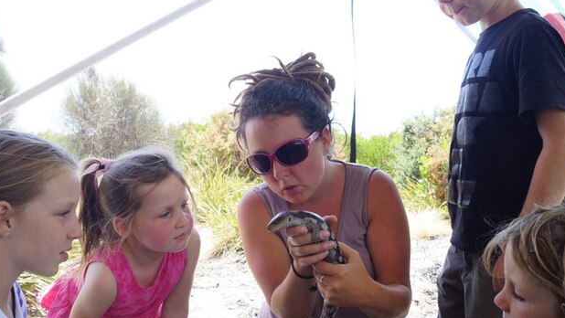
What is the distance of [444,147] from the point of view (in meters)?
10.2

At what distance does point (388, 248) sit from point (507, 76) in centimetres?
87

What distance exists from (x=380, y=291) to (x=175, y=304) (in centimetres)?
104

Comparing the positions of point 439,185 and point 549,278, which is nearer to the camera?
point 549,278

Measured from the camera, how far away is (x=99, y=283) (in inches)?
91.5

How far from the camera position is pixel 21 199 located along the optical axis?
1.85 m

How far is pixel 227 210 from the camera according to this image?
8.80 meters

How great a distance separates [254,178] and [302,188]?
8.28 meters

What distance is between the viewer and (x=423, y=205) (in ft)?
32.5

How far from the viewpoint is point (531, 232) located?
1.63m

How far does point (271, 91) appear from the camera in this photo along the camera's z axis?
7.38ft

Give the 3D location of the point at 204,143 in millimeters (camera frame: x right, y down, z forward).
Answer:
(-1524, -293, 11174)

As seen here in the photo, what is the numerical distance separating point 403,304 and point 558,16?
82.1 inches

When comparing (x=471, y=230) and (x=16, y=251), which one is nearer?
(x=16, y=251)

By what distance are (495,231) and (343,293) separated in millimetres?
801

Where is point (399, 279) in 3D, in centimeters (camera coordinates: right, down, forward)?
(44, 46, 223)

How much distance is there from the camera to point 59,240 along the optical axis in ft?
6.28

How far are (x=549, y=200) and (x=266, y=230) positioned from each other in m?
1.05

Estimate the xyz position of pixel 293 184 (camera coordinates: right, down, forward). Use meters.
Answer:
(0.04, 0.10, 2.24)

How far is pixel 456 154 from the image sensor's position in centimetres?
259

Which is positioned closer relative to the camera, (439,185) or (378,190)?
(378,190)

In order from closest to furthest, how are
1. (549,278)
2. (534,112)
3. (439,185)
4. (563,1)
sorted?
(549,278) → (534,112) → (563,1) → (439,185)

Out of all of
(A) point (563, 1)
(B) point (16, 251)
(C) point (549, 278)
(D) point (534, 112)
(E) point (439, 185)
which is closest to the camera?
(C) point (549, 278)
